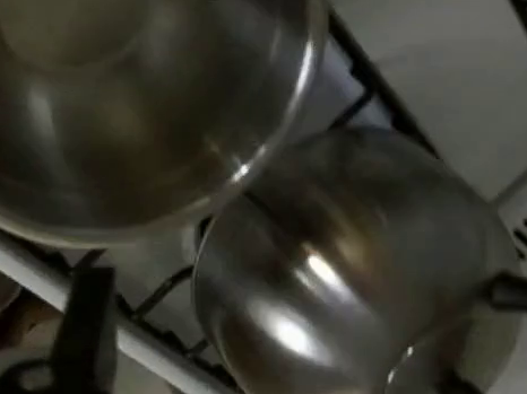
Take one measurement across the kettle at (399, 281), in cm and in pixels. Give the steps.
Physical span ≈ 17.9 cm
Edges: (232, 375), (503, 224)
Apparent span = √((503 − 232)² + (375 − 224)²) = 310 px
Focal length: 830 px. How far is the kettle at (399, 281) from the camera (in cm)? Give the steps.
Depth = focal length × physical span / apparent span = 830 × 17.9 / 310 = 47.9 cm
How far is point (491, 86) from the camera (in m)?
0.575
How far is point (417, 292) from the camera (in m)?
0.435
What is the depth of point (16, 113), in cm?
39.9
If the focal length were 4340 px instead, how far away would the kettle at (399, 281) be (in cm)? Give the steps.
Depth = focal length × physical span / apparent span = 4340 × 17.9 / 310 = 250.6 cm
